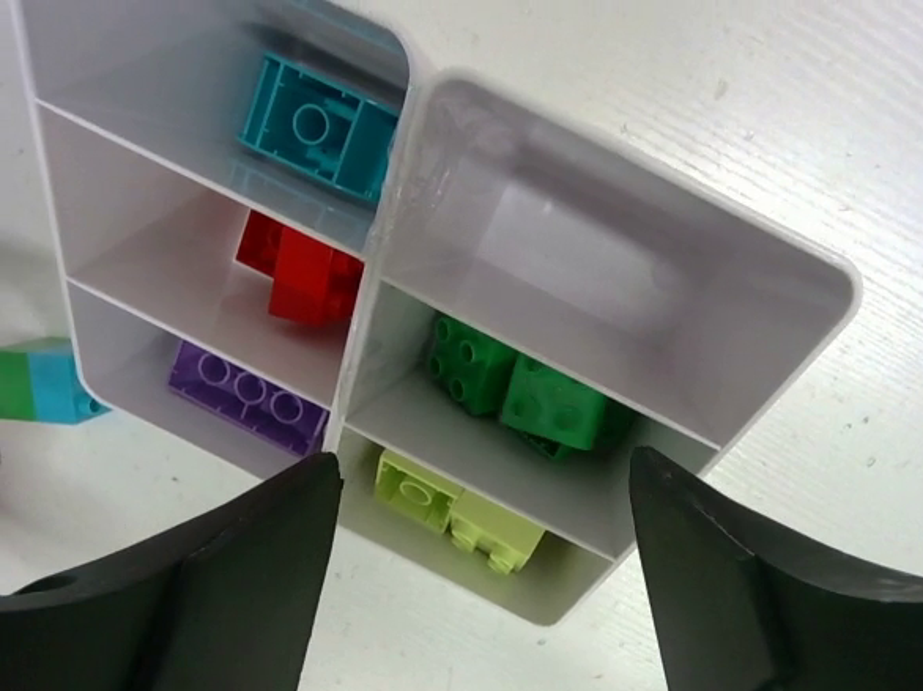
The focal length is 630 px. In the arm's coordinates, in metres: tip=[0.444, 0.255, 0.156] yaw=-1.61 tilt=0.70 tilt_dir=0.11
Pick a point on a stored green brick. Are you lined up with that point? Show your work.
Stored green brick: pixel (468, 362)
Spot straight below the gripper: (514, 404)
Error right in the image ≈ -0.017 m
Error up in the image ≈ 0.012 m
Image right, in the arm's axes = (cos(yaw), sin(yaw)) = (cos(-1.61), sin(-1.61)) = (-0.039, -0.999)
Image up, in the arm's axes = (-sin(yaw), cos(yaw)) = (0.999, -0.039)
Move = error right × image right + error up × image up = -0.017 × (-0.039, -0.999) + 0.012 × (0.999, -0.039) = (0.013, 0.017) m
New position = tip + move = (0.444, 0.255) + (0.013, 0.017) = (0.457, 0.272) m
Length of the move = √(0.013² + 0.017²) = 0.021 m
Lined up (within 0.02 m)? 0.021 ≥ 0.02, so no
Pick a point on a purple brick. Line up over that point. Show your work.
Purple brick: pixel (252, 402)
Spot straight below the gripper: (514, 404)
Error right in the image ≈ -0.103 m
Error up in the image ≈ -0.004 m
Image right, in the arm's axes = (cos(yaw), sin(yaw)) = (cos(-1.61), sin(-1.61)) = (-0.039, -0.999)
Image up, in the arm's axes = (-sin(yaw), cos(yaw)) = (0.999, -0.039)
Move = error right × image right + error up × image up = -0.103 × (-0.039, -0.999) + (-0.004) × (0.999, -0.039) = (0.000, 0.103) m
New position = tip + move = (0.444, 0.255) + (0.000, 0.103) = (0.444, 0.358) m
Length of the move = √(0.000² + 0.103²) = 0.103 m
Lined up already (within 0.02 m)? 0.103 ≥ 0.02, so no
